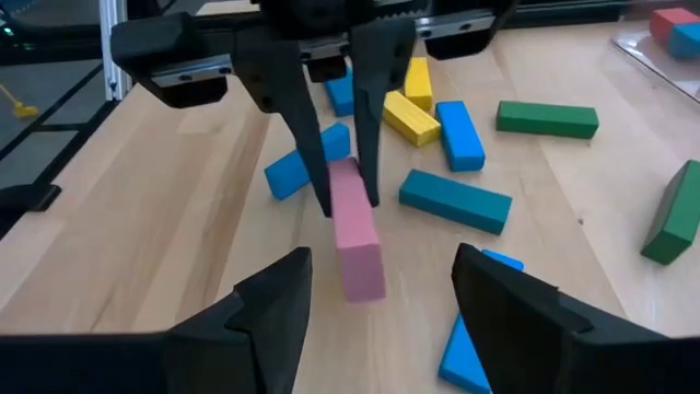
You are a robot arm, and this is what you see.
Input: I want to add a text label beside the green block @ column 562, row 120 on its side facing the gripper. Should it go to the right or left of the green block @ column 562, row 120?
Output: left
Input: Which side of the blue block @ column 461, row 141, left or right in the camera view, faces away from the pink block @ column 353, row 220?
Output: right
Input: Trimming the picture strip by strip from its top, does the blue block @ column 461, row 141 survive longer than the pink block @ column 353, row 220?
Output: no
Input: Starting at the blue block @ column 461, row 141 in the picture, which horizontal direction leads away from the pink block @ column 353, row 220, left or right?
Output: right
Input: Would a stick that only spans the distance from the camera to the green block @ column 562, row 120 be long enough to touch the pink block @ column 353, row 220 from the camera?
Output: yes
